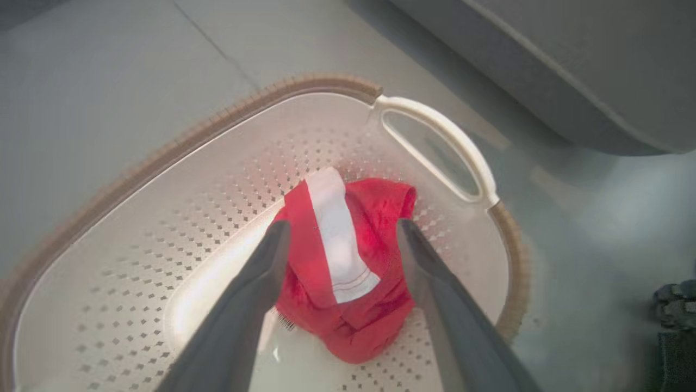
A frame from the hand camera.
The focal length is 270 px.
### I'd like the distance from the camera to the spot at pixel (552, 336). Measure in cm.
31.4cm

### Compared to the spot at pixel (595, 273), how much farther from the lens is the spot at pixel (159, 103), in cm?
8.4cm

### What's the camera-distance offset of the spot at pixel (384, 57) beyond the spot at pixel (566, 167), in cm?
6.3cm

